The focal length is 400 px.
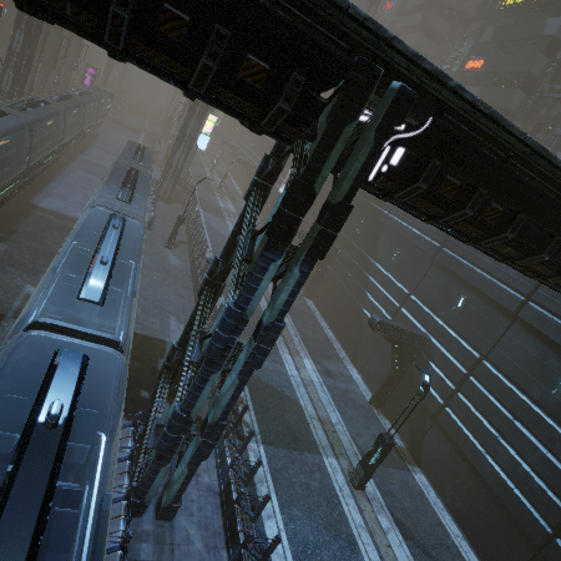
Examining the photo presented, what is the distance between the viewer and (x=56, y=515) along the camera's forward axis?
18.8 ft

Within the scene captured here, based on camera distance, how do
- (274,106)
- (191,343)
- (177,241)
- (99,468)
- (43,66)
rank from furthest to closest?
(43,66), (177,241), (191,343), (99,468), (274,106)

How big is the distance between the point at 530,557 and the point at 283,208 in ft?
51.0

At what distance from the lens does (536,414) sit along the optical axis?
15549 millimetres

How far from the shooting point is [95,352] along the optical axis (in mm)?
8243

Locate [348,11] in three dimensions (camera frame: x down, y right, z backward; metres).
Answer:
(-3.53, 0.89, -5.14)

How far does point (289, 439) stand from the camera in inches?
649

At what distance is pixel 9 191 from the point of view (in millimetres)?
20785

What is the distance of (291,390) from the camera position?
19.6 meters

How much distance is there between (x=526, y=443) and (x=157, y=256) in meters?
21.5

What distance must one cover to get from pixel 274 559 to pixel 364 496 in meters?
5.29

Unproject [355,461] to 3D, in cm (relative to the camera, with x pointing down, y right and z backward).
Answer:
(768, 319, -1735)

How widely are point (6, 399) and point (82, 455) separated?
167cm

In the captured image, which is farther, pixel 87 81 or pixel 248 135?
pixel 248 135

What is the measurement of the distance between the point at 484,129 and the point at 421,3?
62.7 m

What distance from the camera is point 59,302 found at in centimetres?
1056

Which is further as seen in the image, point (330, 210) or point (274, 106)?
point (330, 210)

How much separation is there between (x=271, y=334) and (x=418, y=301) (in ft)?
51.9

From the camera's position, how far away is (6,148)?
2005 cm

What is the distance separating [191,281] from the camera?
24.9 meters

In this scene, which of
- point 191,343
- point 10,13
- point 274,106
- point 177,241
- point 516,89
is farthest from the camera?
point 10,13

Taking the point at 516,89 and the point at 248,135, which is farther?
the point at 248,135

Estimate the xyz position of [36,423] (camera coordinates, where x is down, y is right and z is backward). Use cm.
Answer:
(201, -346, -564)
